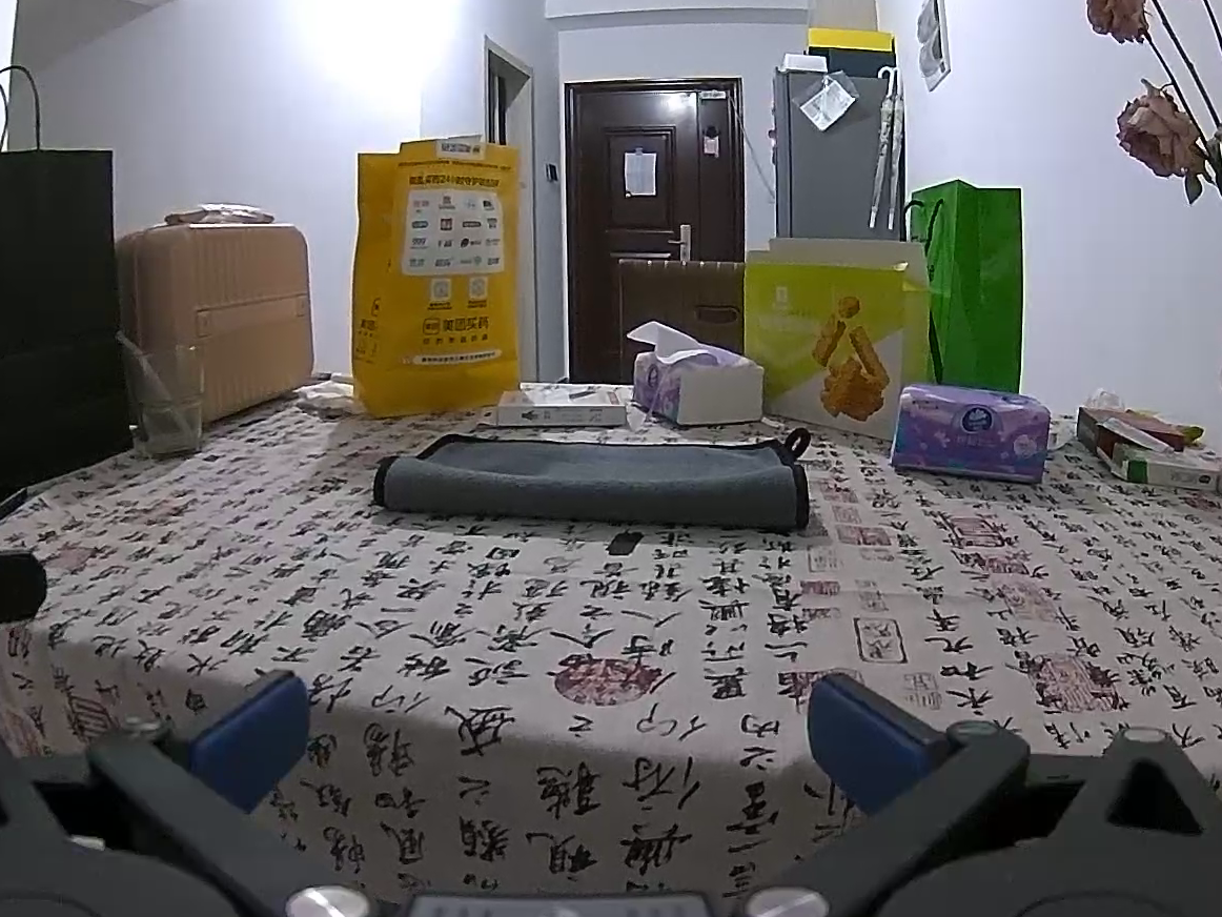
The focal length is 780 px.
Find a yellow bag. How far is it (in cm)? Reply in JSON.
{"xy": [440, 203], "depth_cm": 78.2}
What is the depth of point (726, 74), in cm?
447.4
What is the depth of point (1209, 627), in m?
0.311
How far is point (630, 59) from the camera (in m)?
4.602
